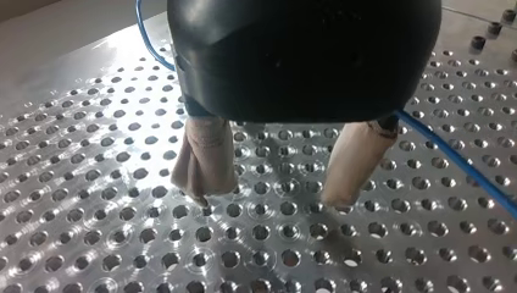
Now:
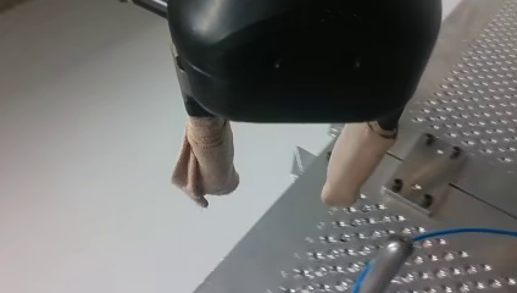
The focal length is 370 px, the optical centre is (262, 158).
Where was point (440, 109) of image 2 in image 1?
out of view
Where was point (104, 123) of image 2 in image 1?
out of view
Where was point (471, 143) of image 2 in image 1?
out of view
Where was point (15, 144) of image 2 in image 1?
out of view
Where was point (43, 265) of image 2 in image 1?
out of view
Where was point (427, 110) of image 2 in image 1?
out of view
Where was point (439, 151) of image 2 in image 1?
out of view
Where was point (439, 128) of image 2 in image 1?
out of view
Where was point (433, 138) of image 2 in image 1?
out of view
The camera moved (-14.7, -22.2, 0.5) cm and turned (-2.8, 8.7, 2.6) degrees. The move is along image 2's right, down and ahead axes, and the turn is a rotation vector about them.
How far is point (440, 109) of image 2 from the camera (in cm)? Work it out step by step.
In image 1: out of view, so can't triangulate
Estimated depth: about 45.4 cm
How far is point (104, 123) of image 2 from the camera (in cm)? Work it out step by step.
In image 1: out of view, so can't triangulate
Estimated depth: about 43.2 cm
